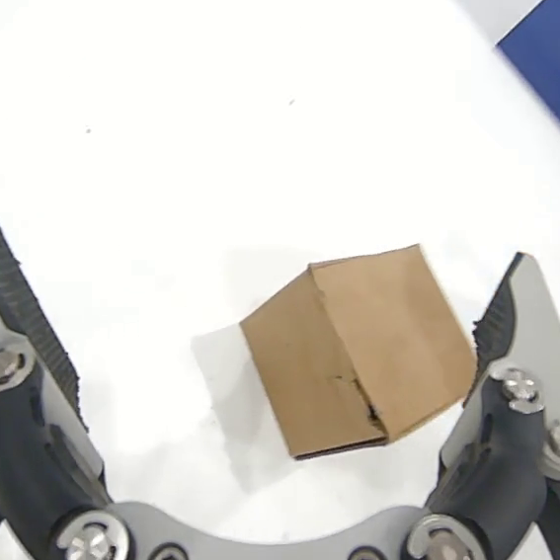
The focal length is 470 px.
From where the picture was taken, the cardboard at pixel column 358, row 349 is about 21.4 cm away.
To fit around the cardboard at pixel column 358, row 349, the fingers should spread 10.8 cm.
